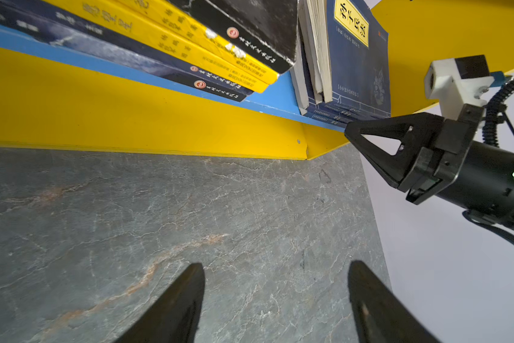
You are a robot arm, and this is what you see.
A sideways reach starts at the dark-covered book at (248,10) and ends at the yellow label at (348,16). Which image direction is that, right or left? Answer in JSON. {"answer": "right"}
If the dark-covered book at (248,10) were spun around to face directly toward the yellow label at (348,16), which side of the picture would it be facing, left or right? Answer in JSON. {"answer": "right"}
